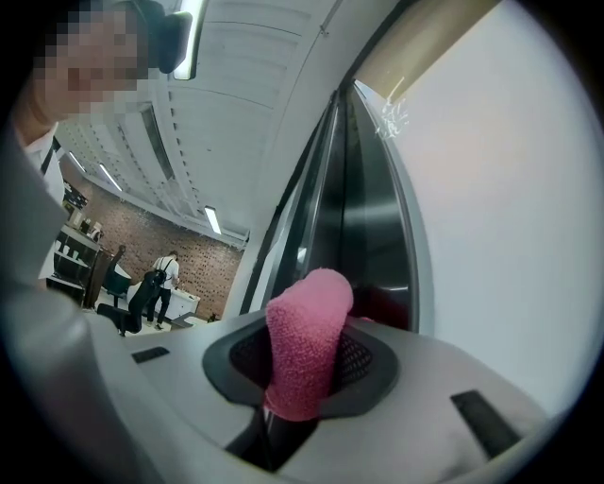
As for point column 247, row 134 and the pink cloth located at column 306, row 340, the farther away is point column 247, row 134.
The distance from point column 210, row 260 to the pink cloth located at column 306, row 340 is 4.42 m.
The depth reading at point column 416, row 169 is 0.10 m.
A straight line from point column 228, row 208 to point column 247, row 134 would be 1.87 m long.
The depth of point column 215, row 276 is 3.52 m.
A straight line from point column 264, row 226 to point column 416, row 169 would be 2.94 m long.
